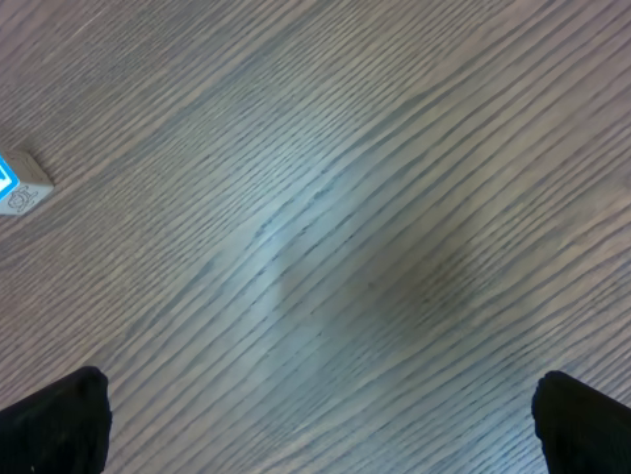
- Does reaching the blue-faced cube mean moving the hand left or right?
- From what I can see, left.
